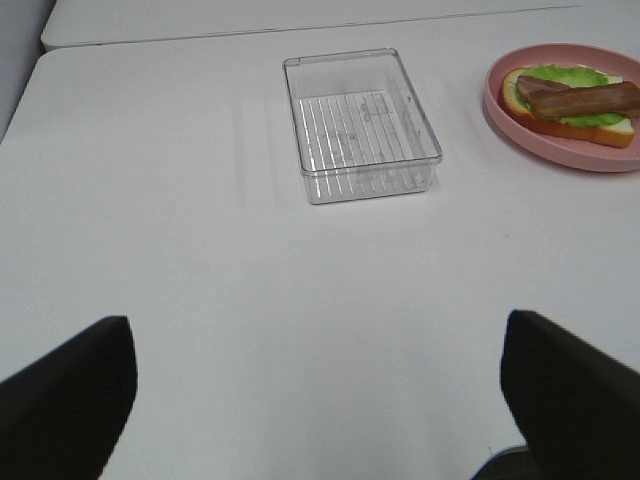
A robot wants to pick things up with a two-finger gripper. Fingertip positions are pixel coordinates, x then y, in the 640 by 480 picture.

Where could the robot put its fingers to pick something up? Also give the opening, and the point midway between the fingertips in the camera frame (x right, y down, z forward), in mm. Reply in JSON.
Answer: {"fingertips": [[390, 125], [430, 112]], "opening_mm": 50, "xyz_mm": [99, -106, 531]}

